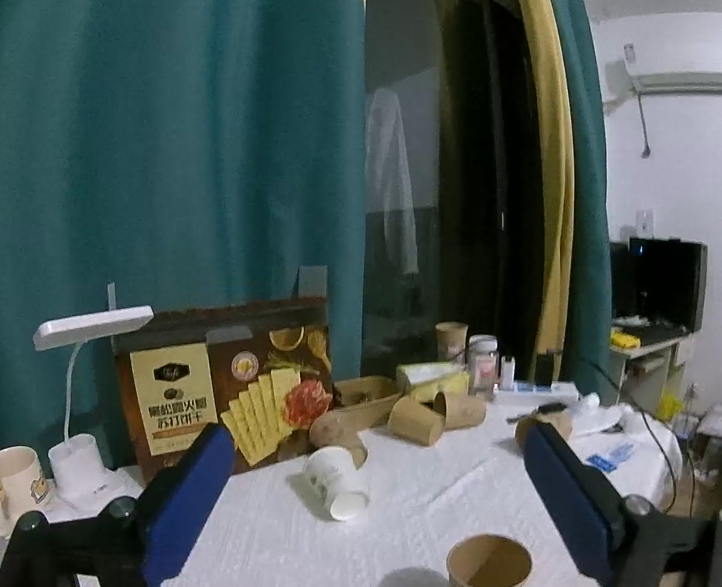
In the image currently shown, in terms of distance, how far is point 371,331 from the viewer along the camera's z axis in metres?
1.493

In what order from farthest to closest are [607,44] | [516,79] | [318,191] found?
1. [607,44]
2. [516,79]
3. [318,191]

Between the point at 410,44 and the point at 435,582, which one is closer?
the point at 435,582

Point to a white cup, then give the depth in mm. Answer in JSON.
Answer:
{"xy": [335, 482], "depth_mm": 422}

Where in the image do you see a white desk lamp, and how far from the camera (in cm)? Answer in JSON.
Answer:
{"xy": [89, 326], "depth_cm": 30.9}

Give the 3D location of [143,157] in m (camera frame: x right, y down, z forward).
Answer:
(-0.339, -0.217, 0.485)

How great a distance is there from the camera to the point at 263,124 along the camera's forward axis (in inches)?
23.78

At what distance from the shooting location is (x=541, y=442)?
0.301ft

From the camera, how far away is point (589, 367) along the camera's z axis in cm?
109.5

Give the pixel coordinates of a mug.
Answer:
(13, 479)

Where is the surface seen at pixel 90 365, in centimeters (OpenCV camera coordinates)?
(-43.8, 10.6, 48.0)

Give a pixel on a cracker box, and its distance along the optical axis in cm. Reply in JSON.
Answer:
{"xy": [224, 393], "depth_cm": 49.7}

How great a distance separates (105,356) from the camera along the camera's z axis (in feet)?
1.632

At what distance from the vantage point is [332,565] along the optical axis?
0.334 metres

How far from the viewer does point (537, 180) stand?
1167 millimetres

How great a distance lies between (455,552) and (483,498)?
8.14 inches

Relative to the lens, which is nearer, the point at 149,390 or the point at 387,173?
the point at 149,390

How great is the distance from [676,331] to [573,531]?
1.885 m

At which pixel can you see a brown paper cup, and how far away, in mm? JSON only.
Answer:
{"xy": [489, 579], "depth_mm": 264}

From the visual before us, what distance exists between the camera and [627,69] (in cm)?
153.0

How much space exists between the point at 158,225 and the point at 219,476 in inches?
21.06

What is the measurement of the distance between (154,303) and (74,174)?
9.91 inches
